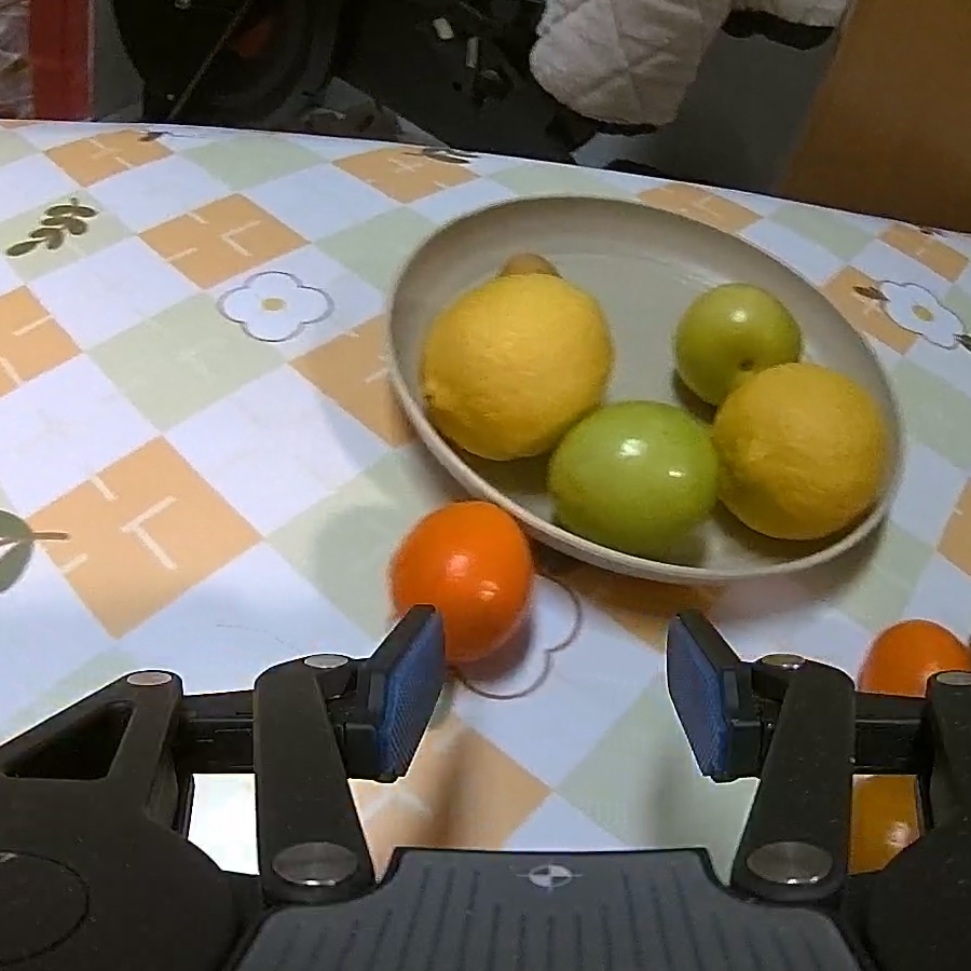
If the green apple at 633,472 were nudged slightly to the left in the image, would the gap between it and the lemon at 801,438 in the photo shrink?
no
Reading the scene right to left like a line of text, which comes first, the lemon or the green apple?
the lemon
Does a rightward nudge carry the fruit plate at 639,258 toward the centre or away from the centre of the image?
away from the centre
